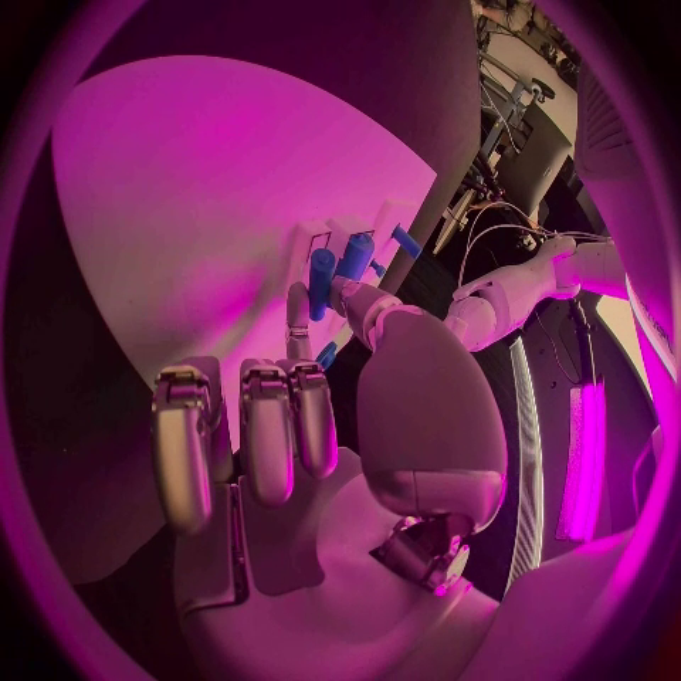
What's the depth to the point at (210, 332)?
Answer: About 102 mm
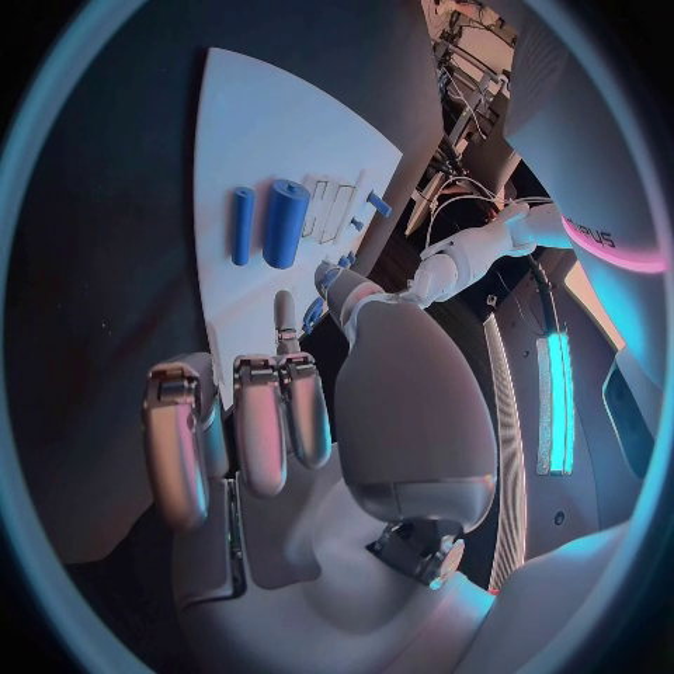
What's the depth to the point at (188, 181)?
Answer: About 78 mm
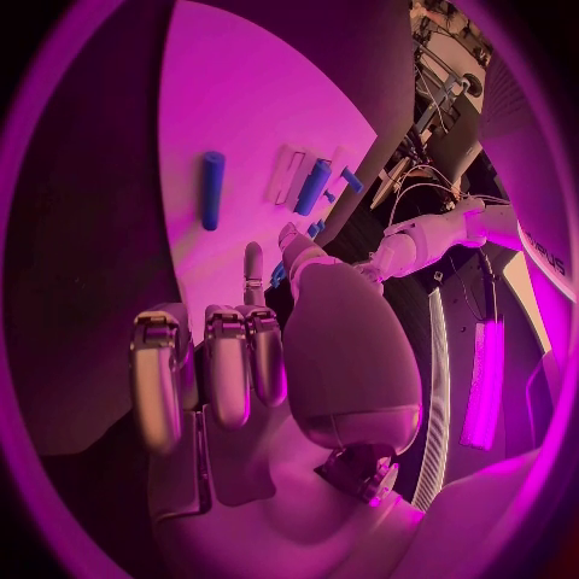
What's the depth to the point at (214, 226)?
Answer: About 118 mm
